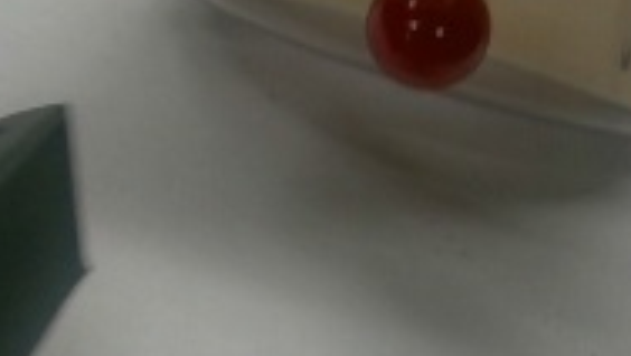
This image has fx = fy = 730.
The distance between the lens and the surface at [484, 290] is 146 millimeters.
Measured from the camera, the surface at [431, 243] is 149 millimeters away.
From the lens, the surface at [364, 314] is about 144 millimeters away.
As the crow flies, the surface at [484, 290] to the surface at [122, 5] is 102 millimeters.
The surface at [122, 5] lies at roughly 166 millimeters from the camera.
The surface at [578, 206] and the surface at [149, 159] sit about 90 millimeters from each other.
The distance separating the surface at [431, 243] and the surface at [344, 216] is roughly 18 millimeters.
